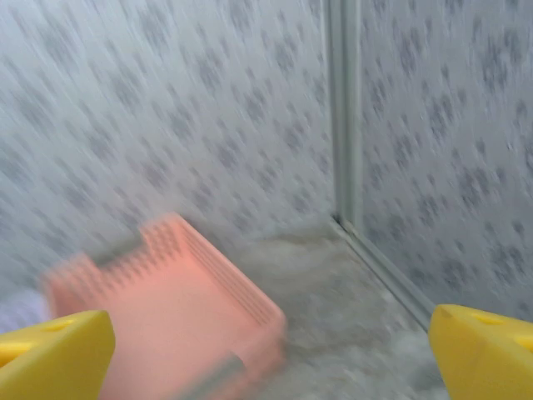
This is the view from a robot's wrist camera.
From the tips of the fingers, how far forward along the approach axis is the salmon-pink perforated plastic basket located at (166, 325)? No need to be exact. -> roughly 263 mm
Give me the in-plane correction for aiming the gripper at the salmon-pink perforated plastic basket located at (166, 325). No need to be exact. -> left by 139 mm, then down by 276 mm
